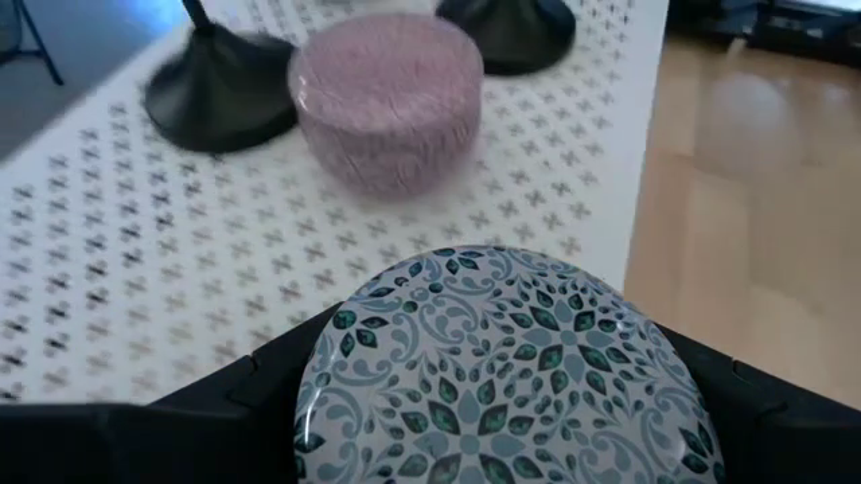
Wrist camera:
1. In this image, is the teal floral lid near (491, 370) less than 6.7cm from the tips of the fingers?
Yes.
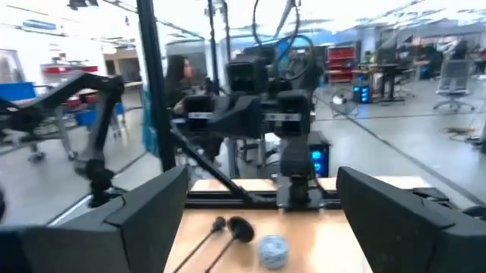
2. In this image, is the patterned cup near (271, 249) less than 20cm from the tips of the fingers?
No.
